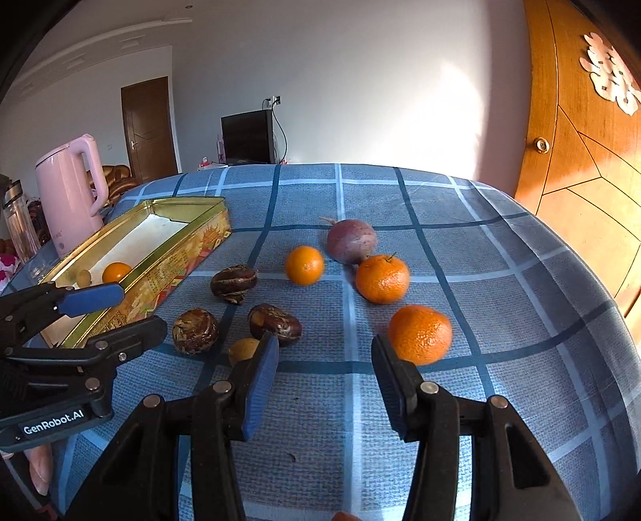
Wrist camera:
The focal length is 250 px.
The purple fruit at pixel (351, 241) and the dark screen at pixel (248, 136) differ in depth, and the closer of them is the purple fruit.
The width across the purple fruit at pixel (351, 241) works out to 0.054 meters.
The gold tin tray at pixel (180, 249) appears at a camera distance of 0.233 meters.
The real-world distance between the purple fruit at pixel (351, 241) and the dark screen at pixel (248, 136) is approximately 1.919 meters.
